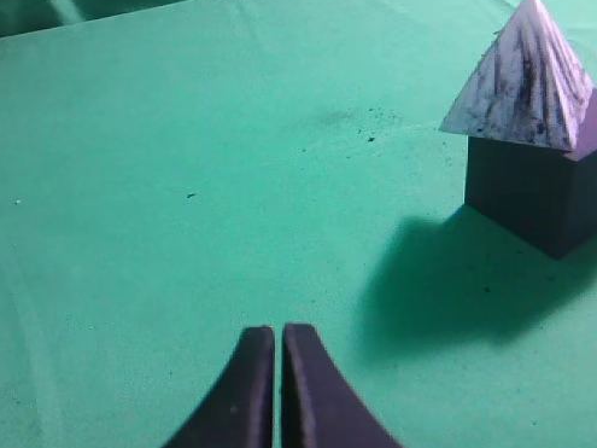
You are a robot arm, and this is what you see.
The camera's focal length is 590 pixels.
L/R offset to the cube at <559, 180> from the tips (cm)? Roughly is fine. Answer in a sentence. The lateral offset of the cube at <559, 180> from the gripper fingertips is 13 cm right.
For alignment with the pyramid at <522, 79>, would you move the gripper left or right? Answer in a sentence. Relative to the end effector, the pyramid at <522, 79> falls on the right.
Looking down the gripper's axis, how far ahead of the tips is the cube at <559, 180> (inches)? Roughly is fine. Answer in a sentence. Moving straight along its axis, the tool tip reaches the level of the cube at <559, 180> after 6 in.
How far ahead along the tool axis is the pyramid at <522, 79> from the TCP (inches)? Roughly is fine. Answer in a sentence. In the pointing direction, the distance still to close between the jaws and the pyramid at <522, 79> is 7 in.
